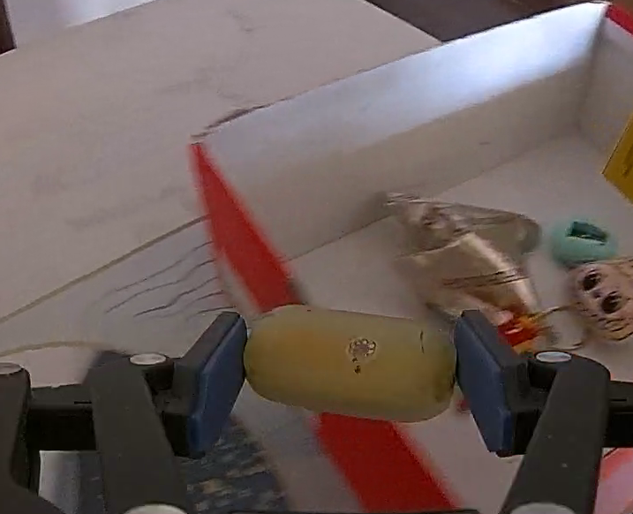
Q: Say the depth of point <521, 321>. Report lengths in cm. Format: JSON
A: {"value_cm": 32.6}
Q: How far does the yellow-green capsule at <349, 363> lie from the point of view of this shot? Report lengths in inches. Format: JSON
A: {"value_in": 5.9}
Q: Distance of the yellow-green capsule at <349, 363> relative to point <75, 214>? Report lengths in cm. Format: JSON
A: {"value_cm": 31.9}
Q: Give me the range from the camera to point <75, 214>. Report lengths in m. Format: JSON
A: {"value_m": 0.417}
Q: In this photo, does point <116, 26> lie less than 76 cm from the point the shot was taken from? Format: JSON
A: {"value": true}
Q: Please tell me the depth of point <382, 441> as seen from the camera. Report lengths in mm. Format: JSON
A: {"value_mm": 215}
